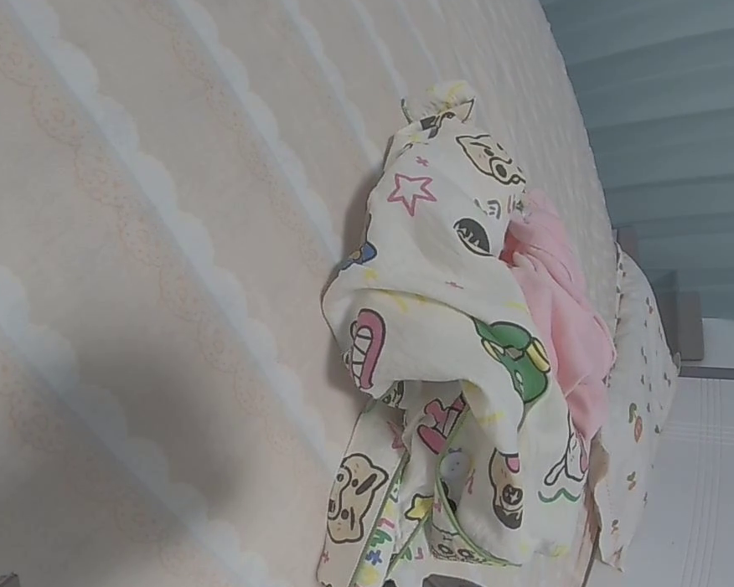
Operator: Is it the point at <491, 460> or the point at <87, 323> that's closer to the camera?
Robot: the point at <87, 323>
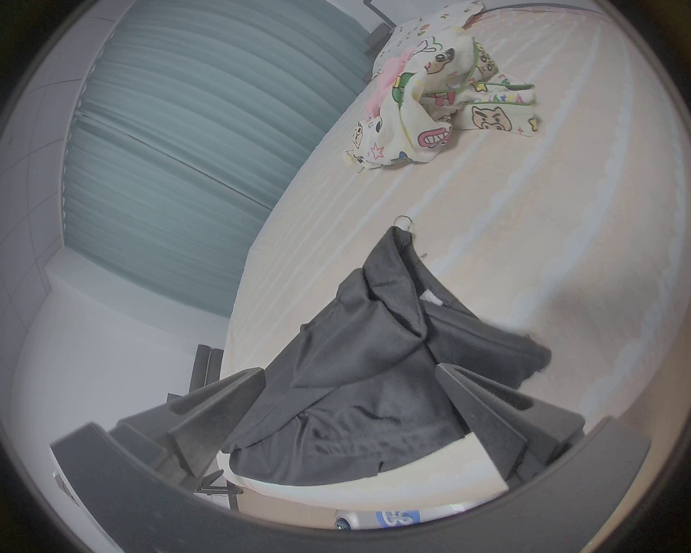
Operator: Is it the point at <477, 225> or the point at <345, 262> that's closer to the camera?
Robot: the point at <477, 225>
